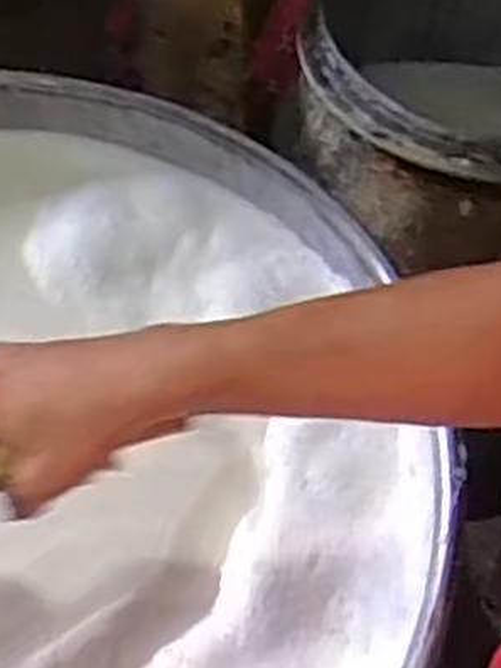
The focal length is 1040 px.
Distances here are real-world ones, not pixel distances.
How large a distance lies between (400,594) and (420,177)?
450mm

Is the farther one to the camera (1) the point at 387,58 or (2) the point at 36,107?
(1) the point at 387,58

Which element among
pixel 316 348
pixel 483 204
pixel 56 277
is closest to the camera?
pixel 316 348

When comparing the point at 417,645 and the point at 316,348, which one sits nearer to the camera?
the point at 316,348

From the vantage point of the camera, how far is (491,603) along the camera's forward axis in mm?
1509

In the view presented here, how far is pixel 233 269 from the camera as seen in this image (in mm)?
929

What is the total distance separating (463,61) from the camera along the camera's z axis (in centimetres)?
141.2

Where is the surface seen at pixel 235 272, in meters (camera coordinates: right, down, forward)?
(-0.013, -0.055, 0.927)

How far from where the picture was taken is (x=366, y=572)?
746mm

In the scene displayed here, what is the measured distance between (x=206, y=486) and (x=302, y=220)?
248 millimetres

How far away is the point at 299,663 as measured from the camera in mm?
715

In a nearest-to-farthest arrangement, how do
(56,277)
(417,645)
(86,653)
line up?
(417,645), (86,653), (56,277)

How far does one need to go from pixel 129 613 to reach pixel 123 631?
13mm

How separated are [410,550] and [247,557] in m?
0.12

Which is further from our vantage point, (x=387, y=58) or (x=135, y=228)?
(x=387, y=58)

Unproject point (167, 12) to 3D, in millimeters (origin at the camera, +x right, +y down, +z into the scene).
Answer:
(-94, -365, 1174)

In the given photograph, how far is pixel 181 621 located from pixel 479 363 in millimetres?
368

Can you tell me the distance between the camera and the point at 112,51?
1.23 meters

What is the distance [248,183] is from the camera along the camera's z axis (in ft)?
3.09

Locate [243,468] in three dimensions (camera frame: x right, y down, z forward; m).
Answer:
(-0.005, 0.107, 0.834)

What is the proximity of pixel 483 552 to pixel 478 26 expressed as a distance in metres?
0.76

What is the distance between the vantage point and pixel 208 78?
3.884ft

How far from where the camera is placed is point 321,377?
0.50m
